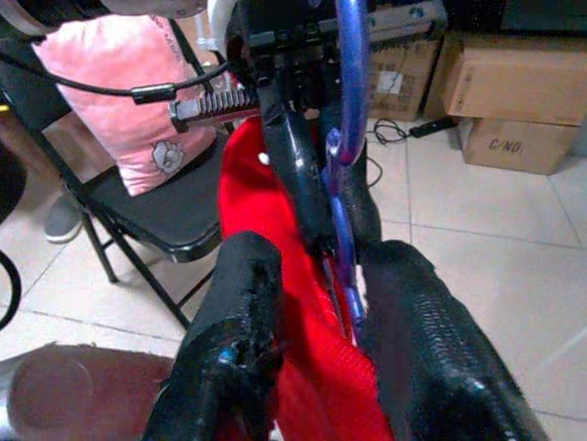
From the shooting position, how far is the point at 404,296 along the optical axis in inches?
2.78

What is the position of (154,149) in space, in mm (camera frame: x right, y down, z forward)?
(-312, -148, 815)

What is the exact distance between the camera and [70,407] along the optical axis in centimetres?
26.1

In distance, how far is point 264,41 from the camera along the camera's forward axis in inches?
5.02

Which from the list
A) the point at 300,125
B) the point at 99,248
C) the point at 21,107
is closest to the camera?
the point at 300,125

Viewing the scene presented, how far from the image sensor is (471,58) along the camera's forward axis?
3.974ft

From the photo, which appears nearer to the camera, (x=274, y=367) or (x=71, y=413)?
(x=274, y=367)

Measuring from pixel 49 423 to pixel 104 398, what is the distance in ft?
0.133

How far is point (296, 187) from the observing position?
12.1 cm

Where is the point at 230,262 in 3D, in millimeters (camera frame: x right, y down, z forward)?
(-14, 10, 78)

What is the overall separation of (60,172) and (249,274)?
2.868 feet

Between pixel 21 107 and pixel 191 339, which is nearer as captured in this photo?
pixel 191 339

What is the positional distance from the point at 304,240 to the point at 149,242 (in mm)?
732

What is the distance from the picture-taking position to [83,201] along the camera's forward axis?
2.673ft

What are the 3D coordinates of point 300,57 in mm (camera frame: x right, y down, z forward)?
(2, -57, 133)

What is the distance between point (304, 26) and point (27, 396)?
0.930ft

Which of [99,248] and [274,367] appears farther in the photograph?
[99,248]

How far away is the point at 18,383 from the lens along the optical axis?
243 mm

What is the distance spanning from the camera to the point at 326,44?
0.428 ft

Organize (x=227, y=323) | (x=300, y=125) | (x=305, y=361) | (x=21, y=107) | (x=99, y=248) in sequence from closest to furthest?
(x=227, y=323) < (x=305, y=361) < (x=300, y=125) < (x=21, y=107) < (x=99, y=248)

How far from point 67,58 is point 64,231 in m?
0.749

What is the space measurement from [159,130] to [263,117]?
746 mm

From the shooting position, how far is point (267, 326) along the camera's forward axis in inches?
2.59
